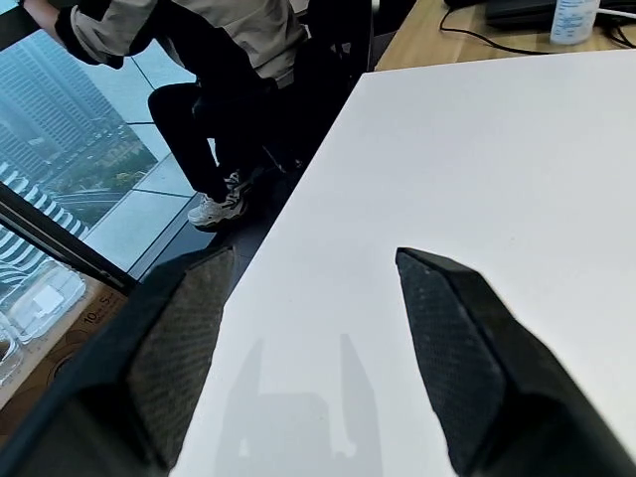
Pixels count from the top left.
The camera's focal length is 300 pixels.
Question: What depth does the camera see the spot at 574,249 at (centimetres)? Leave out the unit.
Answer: 18.4

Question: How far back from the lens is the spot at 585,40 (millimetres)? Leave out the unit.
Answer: 325

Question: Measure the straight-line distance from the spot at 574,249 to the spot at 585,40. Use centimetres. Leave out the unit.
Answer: 30.4

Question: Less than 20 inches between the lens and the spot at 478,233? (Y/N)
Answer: Y

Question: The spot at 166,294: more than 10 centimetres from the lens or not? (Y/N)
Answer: N

